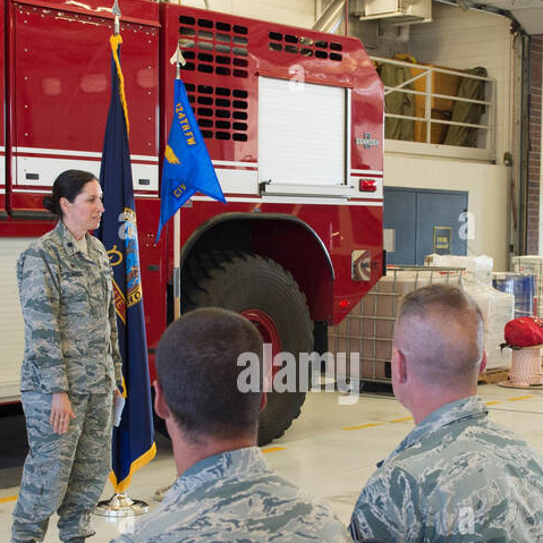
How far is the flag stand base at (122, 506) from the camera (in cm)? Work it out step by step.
Endpoints: (94, 514), (148, 503)
Real size: about 30.8 cm
Size in pixels = sqrt((148 - 94)^2 + (514 - 503)^2) = 55 px
Focal length: about 1240 px
Distance = focal length * real size / size in pixels = 1240 * 30.8 / 55 = 694.4 cm
